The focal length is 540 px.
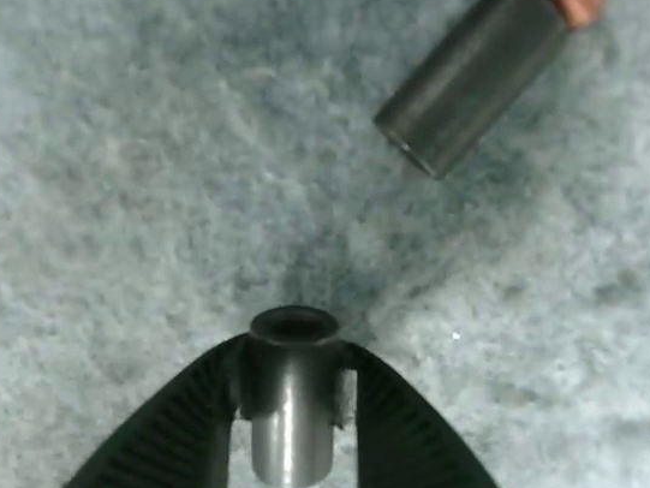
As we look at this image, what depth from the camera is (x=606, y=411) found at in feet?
0.44

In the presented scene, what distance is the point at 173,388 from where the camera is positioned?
4.02 inches

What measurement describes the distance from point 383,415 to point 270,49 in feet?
0.24

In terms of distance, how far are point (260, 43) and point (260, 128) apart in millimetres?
16

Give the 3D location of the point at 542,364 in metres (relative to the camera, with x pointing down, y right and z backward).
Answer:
(0.029, 0.052, -0.129)

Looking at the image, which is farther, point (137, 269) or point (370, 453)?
point (137, 269)

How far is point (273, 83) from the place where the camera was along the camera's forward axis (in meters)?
0.11

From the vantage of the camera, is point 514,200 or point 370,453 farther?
point 514,200

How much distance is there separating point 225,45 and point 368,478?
8.3 centimetres

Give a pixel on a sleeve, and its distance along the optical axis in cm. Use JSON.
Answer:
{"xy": [288, 433], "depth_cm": 10.6}

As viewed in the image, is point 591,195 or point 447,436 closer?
point 447,436

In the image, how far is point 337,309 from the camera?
0.407ft

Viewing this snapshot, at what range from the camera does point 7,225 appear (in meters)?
0.12

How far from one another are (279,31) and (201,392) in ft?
0.23

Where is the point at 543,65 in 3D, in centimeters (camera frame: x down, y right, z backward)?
(-3.4, 4.1, -10.3)

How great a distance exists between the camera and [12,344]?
0.12m

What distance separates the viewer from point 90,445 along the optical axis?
0.13 metres

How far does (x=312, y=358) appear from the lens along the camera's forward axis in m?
0.10
